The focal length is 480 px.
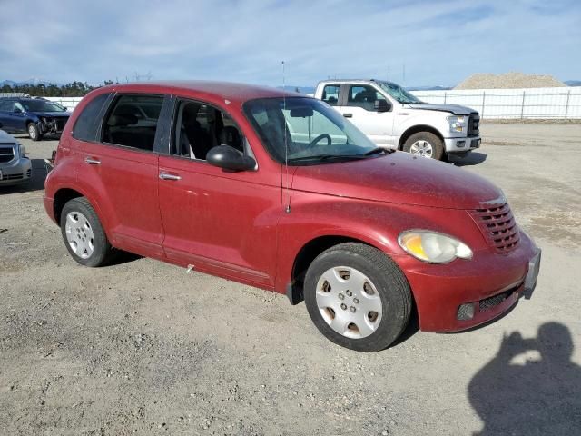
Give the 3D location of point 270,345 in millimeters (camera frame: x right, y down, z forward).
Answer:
(-139, 909, 3406)

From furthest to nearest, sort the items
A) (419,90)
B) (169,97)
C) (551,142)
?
(419,90) → (551,142) → (169,97)

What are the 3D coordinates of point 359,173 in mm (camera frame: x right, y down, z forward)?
(489, -314, 3408)

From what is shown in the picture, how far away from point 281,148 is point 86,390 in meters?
2.09

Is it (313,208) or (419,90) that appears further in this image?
(419,90)

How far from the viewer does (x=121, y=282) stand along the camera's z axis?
4.52 meters

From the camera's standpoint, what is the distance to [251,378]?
9.91 ft

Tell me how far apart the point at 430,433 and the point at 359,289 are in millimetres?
954

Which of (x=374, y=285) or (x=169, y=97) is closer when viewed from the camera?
(x=374, y=285)

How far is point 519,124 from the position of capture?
26.6 meters

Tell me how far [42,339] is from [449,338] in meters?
2.99

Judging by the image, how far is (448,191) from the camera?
3262 millimetres

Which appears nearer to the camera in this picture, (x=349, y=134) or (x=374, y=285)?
(x=374, y=285)

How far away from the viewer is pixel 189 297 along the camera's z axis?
165 inches

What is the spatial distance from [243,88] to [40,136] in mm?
16033

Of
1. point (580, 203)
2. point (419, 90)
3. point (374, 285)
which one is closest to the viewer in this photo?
point (374, 285)

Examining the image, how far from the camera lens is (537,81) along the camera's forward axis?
61.6m

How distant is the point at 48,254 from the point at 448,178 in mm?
4334

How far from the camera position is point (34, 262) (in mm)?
5125

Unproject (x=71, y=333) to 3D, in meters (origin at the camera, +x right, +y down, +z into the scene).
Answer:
(-1.65, 0.87, 3.59)

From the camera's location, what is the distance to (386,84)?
11555 mm

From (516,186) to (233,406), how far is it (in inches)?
302

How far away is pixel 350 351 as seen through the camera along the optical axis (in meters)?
3.30
